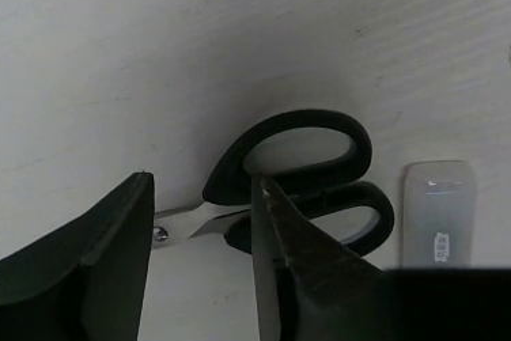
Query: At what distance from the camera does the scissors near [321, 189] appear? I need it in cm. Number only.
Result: 18.8
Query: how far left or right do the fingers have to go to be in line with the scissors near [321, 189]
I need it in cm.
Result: right 4.1
